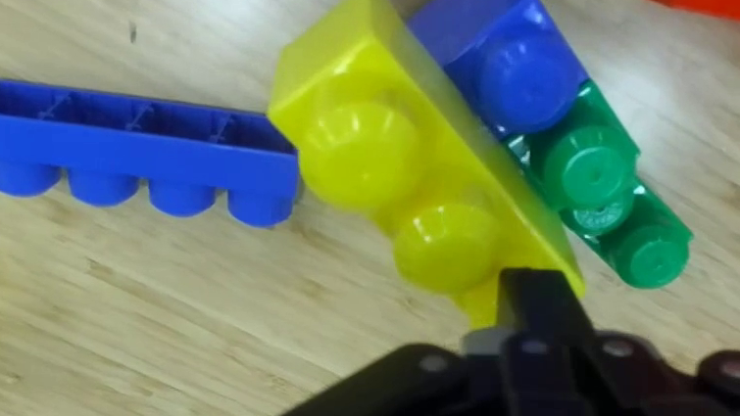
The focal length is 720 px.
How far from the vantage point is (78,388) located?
382 millimetres

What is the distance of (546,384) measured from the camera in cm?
11.2

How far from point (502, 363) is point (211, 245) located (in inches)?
9.30

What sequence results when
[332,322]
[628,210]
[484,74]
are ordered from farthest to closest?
[332,322], [628,210], [484,74]

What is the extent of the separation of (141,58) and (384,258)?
0.435 feet

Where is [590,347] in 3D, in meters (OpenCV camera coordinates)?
(0.039, 0.025, 0.125)

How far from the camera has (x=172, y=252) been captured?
343 millimetres

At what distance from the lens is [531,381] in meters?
0.114

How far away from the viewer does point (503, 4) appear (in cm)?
19.9

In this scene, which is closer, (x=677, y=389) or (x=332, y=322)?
(x=677, y=389)

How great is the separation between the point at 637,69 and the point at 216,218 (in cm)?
19.0

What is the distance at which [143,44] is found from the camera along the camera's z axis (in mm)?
299

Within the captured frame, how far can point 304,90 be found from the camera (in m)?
0.168

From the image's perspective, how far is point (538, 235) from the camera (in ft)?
0.618

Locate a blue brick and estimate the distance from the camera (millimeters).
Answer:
[127,141], 288 millimeters

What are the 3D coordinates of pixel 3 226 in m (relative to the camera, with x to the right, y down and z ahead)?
(-0.167, 0.009, 0.340)

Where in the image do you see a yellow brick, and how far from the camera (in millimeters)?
(414,159), 166 millimeters

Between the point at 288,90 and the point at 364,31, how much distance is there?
2.3 cm

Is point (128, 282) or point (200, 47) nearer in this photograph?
point (200, 47)
